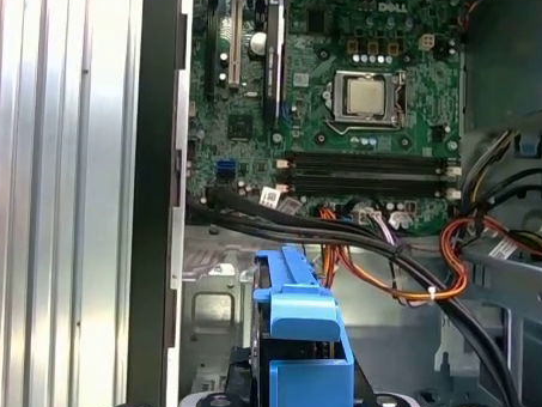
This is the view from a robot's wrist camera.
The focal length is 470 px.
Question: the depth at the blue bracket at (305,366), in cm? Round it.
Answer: Roughly 11cm from the viewpoint.

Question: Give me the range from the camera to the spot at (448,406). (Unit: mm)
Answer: Approximately 417mm.

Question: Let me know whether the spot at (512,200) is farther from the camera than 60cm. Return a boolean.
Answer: False

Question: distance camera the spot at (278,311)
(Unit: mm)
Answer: Close to 113mm.

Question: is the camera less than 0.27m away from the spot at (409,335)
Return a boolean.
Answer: False

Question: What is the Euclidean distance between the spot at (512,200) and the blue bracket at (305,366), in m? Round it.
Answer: Roughly 0.39m.

